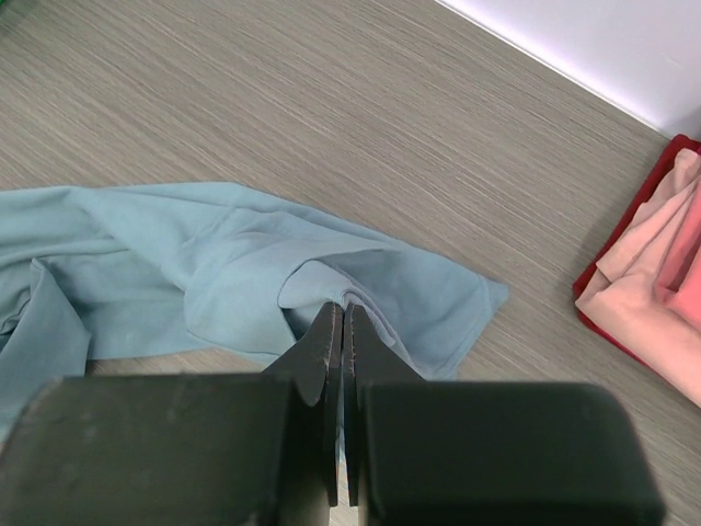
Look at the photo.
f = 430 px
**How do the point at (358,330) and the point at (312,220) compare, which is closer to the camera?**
The point at (358,330).

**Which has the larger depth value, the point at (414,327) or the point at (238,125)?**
The point at (238,125).

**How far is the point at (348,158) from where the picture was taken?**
17.5 inches.

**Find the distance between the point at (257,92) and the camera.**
18.2 inches.

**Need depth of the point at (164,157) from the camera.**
17.5 inches.

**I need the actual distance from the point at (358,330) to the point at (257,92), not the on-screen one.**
16.3 inches.

